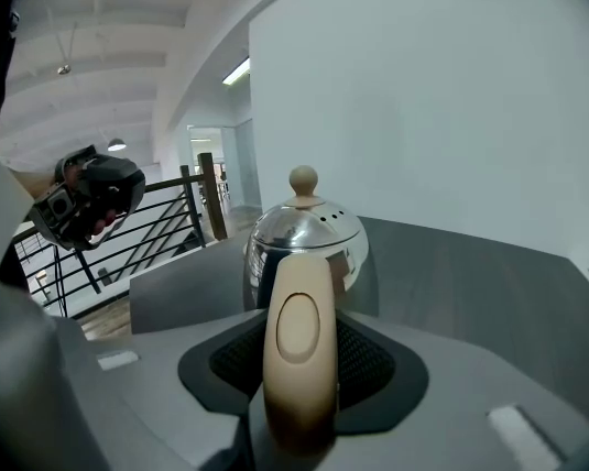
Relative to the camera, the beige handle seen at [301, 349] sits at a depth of 0.3 ft.
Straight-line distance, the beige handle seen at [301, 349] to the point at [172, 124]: 13.3 ft.
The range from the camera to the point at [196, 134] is 12.0 ft.
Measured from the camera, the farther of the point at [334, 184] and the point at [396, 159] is the point at [334, 184].
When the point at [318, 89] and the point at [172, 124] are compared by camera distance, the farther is the point at [172, 124].
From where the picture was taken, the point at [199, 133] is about 12.1 ft away.
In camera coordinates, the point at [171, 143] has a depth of 11.2 ft.
